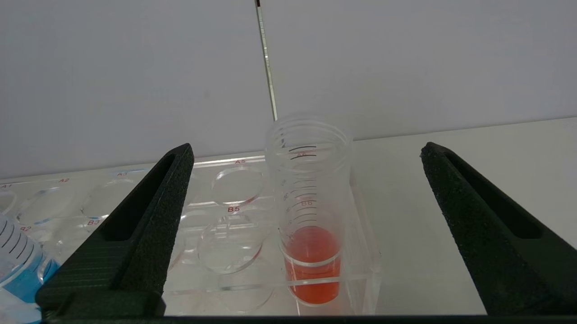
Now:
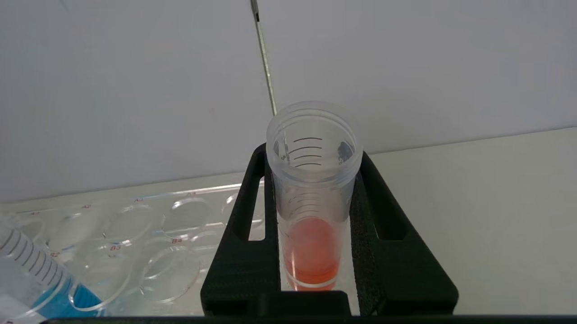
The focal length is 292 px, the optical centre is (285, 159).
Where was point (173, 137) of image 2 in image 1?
[160, 109]
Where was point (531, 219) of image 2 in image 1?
[526, 207]
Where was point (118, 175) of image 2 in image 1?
[99, 148]
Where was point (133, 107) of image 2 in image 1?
[117, 73]
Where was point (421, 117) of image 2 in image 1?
[421, 100]
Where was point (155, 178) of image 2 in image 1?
[140, 153]
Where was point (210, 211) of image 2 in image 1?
[199, 188]
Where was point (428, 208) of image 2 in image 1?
[424, 193]
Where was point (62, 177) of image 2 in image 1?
[37, 148]
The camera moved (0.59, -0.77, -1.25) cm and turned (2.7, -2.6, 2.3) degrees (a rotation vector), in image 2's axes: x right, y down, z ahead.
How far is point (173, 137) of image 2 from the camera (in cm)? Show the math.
Match in image 1: (160, 109)
Lens distortion: small
With the camera's turn undone = (160, 109) rotated by (-2.7, 2.6, -2.3) degrees = (175, 128)
Shift in y = 128 - 137 = -9 px, too small to triangulate
Estimated depth ≈ 29.0 cm
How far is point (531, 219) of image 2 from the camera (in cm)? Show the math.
Match in image 1: (526, 207)
Lens distortion: small
With the camera's turn undone = (526, 207) rotated by (-2.7, 2.6, -2.3) degrees = (553, 213)
Shift in x = 553 - 531 = 22 px
Pixels from centre = 553 - 285 = 268 px
Depth = (focal length × move right - pixels from centre × move ahead) / shift = (292 × 0.59 - 268 × (-1.25)) / 22 = (172.28 - (-335)) / 22 = 507.28 / 22 = 23.1 cm
